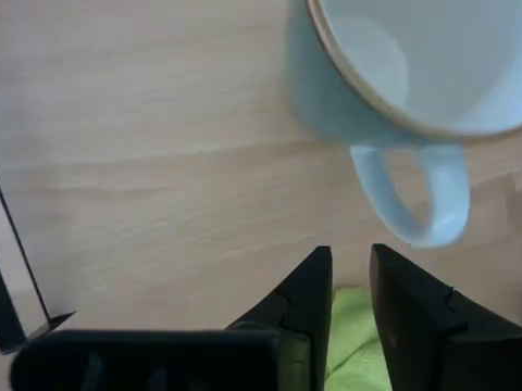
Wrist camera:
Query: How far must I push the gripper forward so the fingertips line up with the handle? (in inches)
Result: 0.9 inches
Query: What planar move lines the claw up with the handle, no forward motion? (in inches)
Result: 1.6 inches right / 0.4 inches up
